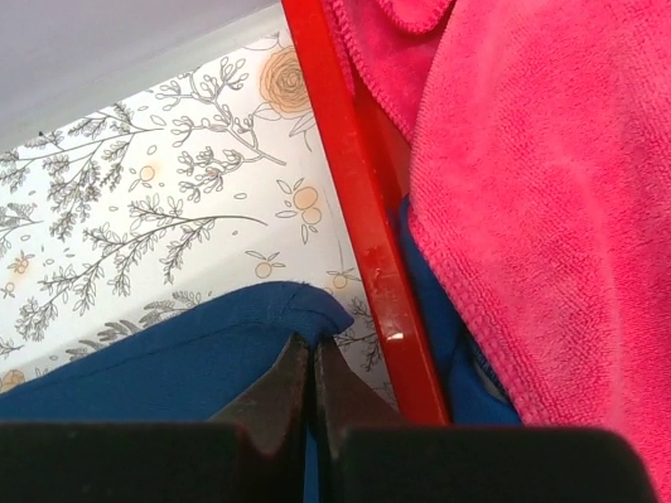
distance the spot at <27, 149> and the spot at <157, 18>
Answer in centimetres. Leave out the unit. 11.2
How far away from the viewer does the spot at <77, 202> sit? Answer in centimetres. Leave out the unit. 28.2
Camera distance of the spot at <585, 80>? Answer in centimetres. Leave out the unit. 16.2
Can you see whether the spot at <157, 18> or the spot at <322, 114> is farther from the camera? spot at <157, 18>
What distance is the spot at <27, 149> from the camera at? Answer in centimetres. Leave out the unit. 29.5
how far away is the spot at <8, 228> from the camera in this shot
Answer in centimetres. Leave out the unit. 28.8
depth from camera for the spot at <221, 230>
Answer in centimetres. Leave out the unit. 26.0
